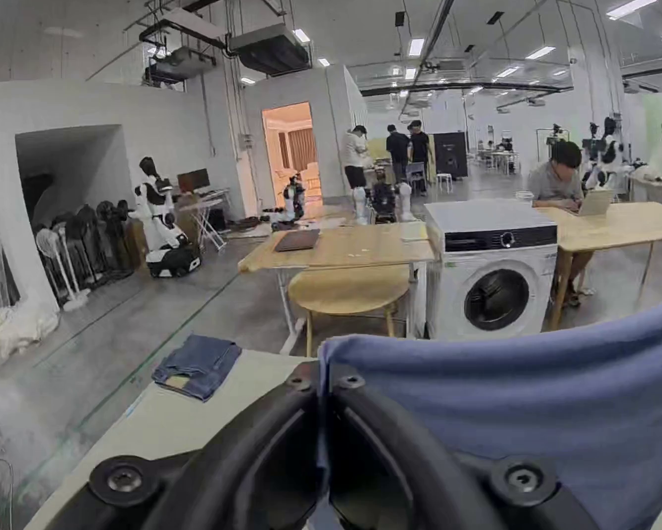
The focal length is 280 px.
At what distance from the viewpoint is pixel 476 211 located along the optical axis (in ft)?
4.433

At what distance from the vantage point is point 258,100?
5379 mm

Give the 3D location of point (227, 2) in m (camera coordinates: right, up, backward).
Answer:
(-2.058, 5.278, -3.772)

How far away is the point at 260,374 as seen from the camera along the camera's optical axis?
87.5cm

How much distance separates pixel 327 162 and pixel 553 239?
5.308 metres

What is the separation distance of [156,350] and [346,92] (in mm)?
5634

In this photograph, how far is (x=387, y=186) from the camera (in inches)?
98.47

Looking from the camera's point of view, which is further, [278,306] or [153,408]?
[278,306]

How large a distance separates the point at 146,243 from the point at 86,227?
1.121 meters

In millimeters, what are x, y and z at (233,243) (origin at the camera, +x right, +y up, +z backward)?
(-1589, 336, -4411)

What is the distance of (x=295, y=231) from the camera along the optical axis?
177.6cm

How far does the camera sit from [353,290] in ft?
5.408

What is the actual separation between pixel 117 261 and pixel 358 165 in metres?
4.466

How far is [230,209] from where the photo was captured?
18.827 ft

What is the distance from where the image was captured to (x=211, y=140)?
519.0 centimetres

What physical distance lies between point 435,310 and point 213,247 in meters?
3.833

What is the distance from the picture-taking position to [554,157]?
4.946 ft

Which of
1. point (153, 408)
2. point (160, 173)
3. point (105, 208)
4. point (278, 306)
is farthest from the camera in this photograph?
point (160, 173)

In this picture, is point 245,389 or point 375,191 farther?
point 375,191

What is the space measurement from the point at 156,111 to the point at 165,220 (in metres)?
2.597

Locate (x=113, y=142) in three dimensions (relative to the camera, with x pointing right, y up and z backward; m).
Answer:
(-3.582, 1.936, -3.449)

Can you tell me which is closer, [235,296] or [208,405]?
[208,405]

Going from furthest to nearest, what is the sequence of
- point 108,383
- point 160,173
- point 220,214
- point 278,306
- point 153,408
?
1. point 220,214
2. point 160,173
3. point 278,306
4. point 108,383
5. point 153,408
